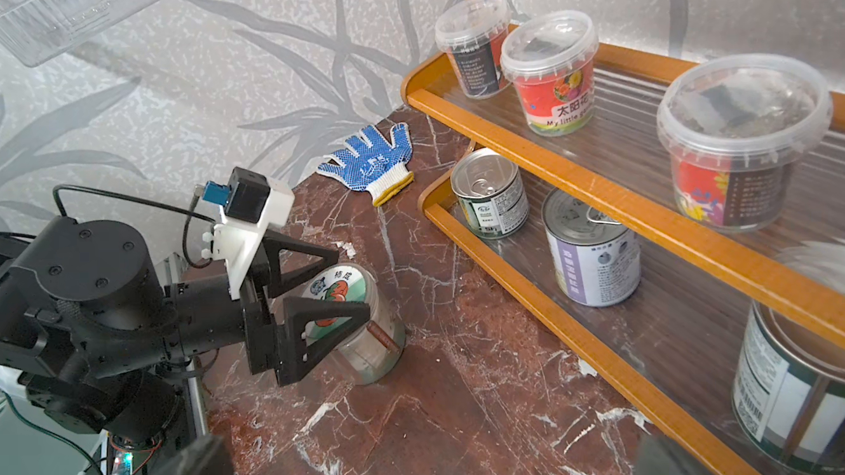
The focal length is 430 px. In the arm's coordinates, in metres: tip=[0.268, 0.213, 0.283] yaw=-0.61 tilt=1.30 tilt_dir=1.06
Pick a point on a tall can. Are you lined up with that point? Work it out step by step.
Tall can: at (366, 353)
Spot straight below the gripper: below the picture
Gap right in the picture: about -0.157 m
Gap up in the picture: about 0.177 m
Picture right, in the arm's axes = (cos(yaw), sin(yaw)) = (cos(-0.61), sin(-0.61)) = (0.820, -0.573)
Picture up, in the arm's axes = (-sin(yaw), cos(yaw)) = (0.573, 0.820)
Move = gap right * picture right + gap up * picture up = -0.157 * (0.820, -0.573) + 0.177 * (0.573, 0.820) = (-0.027, 0.235) m
New position = tip + move = (0.268, 0.213) + (-0.027, 0.235) = (0.241, 0.448) m
Distance to move = sqrt((-0.027)^2 + 0.235^2) = 0.237 m
Lined up (within 0.02 m)? 0.237 >= 0.02, so no
